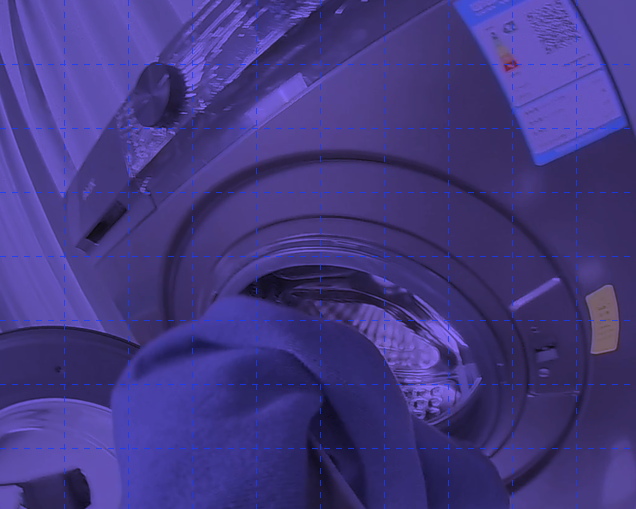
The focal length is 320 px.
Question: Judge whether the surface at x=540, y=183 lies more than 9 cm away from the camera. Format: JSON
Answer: {"value": true}

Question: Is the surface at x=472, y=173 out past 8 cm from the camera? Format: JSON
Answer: {"value": true}

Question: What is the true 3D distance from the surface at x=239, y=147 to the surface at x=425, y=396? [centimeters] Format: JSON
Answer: {"value_cm": 54.0}

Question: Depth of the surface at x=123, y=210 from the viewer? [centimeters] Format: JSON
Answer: {"value_cm": 32.6}

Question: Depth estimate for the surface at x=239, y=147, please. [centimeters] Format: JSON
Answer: {"value_cm": 24.4}

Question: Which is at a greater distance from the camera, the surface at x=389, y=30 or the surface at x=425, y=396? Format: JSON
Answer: {"value": "surface at x=425, y=396"}

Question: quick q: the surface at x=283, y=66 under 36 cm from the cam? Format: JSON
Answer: {"value": true}

